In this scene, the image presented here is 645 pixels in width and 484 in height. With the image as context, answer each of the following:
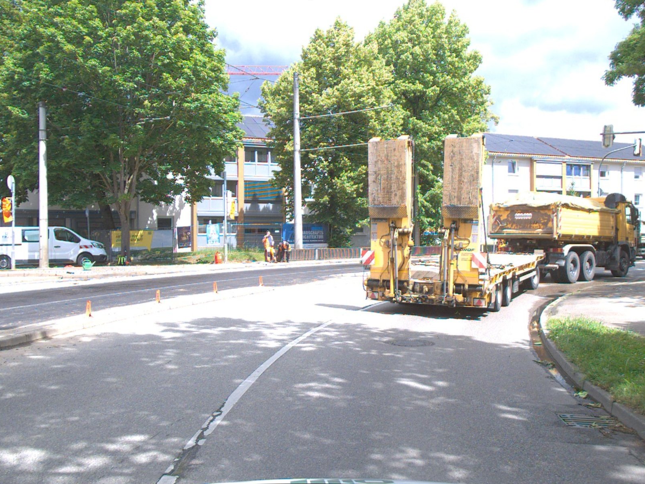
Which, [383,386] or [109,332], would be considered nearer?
[383,386]

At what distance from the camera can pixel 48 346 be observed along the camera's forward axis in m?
8.81

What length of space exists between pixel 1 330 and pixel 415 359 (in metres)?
6.45

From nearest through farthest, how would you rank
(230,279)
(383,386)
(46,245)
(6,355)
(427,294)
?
(383,386) < (6,355) < (427,294) < (230,279) < (46,245)

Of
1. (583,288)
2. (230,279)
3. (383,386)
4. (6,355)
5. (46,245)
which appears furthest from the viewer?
(46,245)

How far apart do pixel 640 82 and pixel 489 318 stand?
1932cm

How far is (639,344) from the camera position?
7899mm

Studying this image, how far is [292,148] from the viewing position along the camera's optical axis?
129 ft

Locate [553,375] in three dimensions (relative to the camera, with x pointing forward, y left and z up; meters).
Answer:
(7.78, -2.73, -1.51)

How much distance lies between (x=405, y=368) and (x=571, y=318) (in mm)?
4602

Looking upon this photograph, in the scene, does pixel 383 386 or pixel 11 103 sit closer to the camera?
pixel 383 386

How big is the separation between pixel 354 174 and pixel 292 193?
4.34 meters

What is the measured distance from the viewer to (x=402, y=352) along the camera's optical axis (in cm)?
901

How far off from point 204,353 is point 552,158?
58.6m

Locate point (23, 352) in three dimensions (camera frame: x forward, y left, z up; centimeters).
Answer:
(835, 387, -136)

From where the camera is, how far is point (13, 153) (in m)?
33.1

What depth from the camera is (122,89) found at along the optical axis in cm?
2680

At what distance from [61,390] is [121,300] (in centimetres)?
933

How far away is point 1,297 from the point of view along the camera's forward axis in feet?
50.9

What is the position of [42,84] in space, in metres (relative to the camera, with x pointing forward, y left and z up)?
(27.89, 12.15, 6.49)

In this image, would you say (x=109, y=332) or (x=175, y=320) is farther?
(x=175, y=320)

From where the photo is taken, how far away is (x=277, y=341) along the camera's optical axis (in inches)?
382

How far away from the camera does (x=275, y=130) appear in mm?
43894
